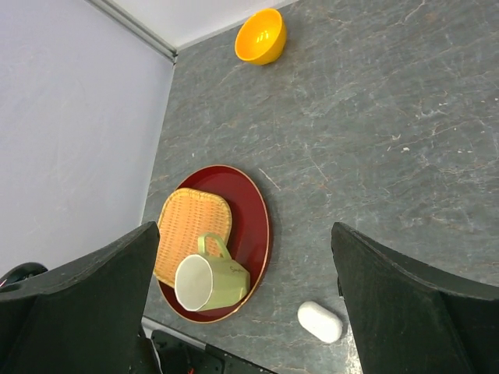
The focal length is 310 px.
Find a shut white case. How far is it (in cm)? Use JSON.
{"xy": [320, 321], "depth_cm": 42.3}
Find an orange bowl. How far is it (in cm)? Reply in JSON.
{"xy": [261, 37], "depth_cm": 62.9}
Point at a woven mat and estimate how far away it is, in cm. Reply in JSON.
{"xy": [191, 226], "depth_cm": 63.6}
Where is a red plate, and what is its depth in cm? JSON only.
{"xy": [257, 226], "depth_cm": 54.9}
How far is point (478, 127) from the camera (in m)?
0.39
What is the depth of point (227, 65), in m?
0.72
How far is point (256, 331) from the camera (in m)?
0.50
